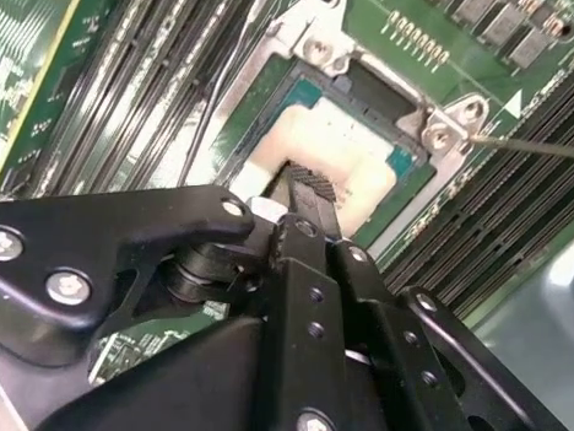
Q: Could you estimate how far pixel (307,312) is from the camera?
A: 8.9 cm.
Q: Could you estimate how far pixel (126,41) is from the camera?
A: 14.1 cm.
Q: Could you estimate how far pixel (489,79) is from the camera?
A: 15.1 cm.
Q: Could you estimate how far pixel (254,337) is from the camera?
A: 8.6 cm.
